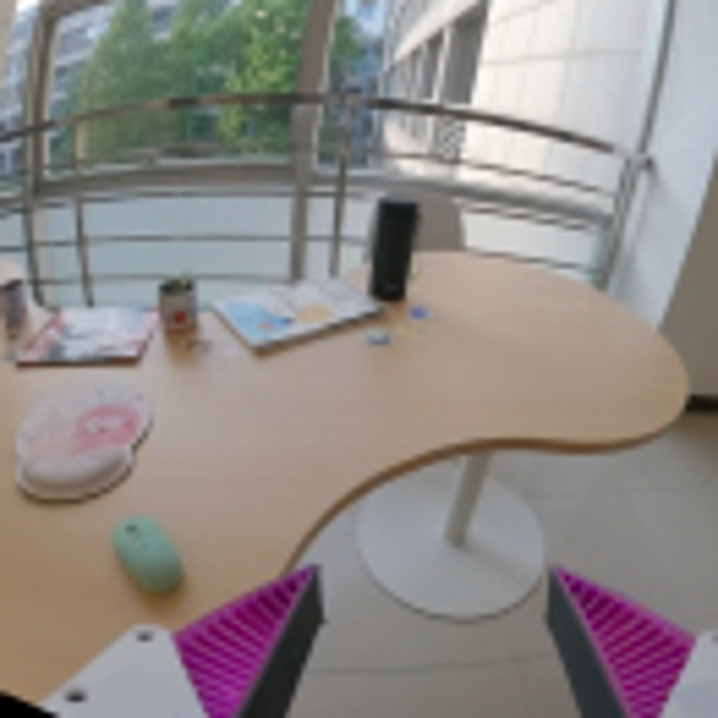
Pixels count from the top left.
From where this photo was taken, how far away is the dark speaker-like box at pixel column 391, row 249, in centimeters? 93.9 centimeters.
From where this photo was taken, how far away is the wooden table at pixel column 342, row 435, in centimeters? 62.1 centimeters.
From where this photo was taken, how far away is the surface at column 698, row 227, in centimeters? 155.5 centimeters.
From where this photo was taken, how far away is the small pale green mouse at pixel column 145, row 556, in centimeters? 39.8 centimeters.
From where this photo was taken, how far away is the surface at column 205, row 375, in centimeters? 71.8 centimeters.
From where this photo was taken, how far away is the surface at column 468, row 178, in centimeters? 210.6 centimeters.
